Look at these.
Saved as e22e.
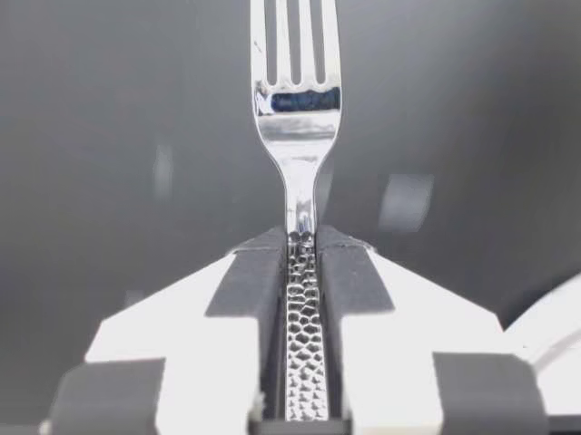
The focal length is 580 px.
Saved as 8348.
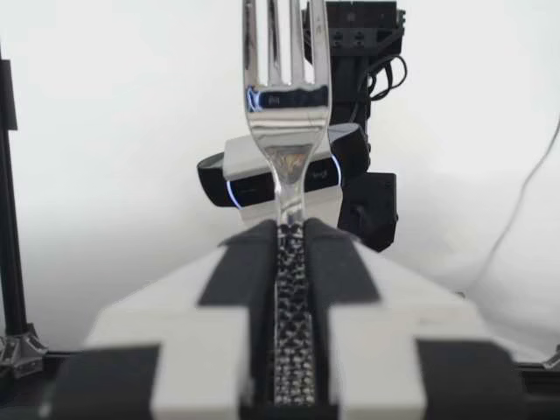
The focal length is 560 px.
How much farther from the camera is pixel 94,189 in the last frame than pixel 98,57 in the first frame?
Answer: 49.9 cm
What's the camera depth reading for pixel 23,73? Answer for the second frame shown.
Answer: 79.4 cm
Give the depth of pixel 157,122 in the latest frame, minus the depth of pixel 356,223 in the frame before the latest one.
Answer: 51.2 cm
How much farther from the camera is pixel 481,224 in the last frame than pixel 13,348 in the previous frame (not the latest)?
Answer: 53.5 cm
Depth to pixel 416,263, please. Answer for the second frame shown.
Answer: 85.7 cm
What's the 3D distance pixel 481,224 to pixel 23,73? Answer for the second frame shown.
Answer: 70.3 cm
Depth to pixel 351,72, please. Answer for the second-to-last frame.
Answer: 32.0 cm
